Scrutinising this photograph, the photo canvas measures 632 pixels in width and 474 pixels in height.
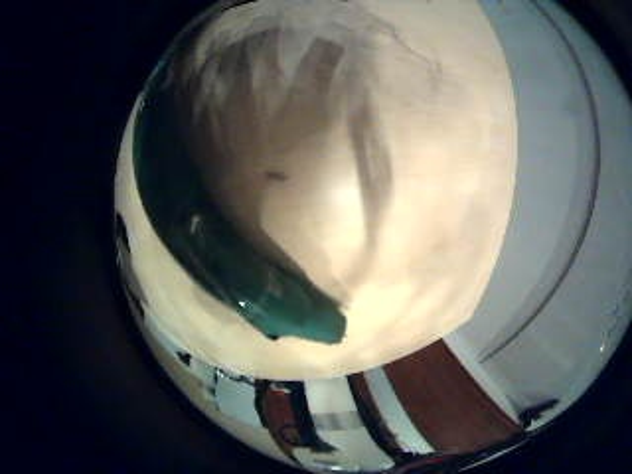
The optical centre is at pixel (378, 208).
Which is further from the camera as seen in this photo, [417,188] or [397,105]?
[417,188]

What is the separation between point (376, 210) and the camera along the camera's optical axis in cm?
9.0

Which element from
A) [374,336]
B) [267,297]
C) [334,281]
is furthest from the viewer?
[374,336]

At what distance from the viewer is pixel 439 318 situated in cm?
18.5

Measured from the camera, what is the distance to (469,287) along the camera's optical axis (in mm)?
182

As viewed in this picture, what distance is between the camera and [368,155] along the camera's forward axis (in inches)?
3.09

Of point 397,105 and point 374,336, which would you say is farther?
point 374,336

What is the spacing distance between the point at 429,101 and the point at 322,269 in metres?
0.13

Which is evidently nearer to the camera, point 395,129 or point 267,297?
point 267,297

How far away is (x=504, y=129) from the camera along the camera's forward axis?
11.6 cm

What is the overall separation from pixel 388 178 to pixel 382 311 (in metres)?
0.12

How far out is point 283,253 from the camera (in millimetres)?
76

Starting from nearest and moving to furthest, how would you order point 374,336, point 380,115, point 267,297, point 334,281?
point 267,297
point 380,115
point 334,281
point 374,336

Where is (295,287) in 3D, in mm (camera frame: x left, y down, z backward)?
(48, 44, -71)

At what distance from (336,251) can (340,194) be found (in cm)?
3.6

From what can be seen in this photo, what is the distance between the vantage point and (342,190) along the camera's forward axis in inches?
3.14

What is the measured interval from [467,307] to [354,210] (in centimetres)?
28.1

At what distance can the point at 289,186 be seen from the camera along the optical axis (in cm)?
6.8

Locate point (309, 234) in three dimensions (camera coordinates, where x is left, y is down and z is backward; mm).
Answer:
(41, 14, -80)

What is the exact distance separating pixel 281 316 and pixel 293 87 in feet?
0.36

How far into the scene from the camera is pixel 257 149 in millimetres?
55

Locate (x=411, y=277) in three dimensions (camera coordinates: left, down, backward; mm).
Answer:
(-28, 60, -122)

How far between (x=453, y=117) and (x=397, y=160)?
5.8 centimetres
